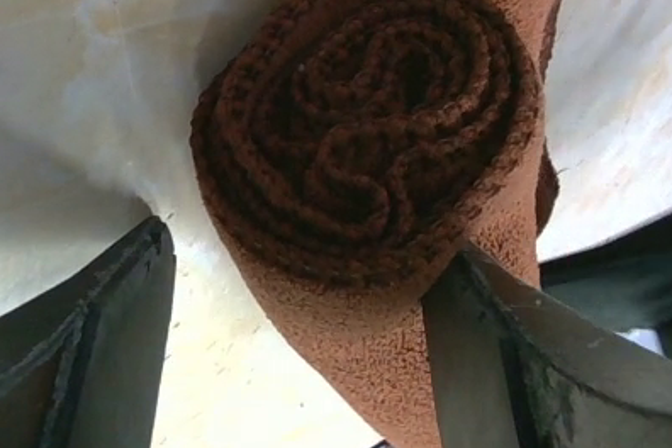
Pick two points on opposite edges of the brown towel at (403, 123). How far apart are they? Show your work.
Actual size ≈ 5.9 cm
Endpoints: (217, 78), (545, 158)
Size in the image = √((545 - 217)² + (158 - 78)²) = 338 px
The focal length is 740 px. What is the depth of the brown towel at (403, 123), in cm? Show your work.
Distance from the camera = focal length · actual size / size in the image = 740 · 5.9 / 338 = 12.9 cm
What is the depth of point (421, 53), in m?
0.13
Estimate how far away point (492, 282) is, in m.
0.11
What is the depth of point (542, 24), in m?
0.17
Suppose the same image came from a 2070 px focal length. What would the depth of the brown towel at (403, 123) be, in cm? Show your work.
Distance from the camera = focal length · actual size / size in the image = 2070 · 5.9 / 338 = 36.1 cm
